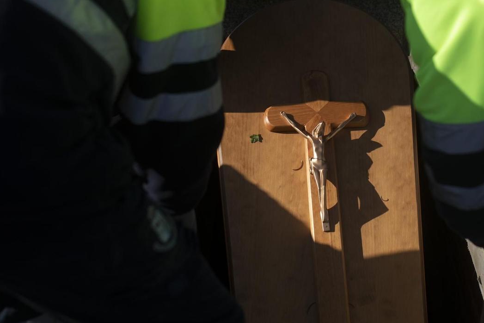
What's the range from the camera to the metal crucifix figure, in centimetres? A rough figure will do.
220 cm
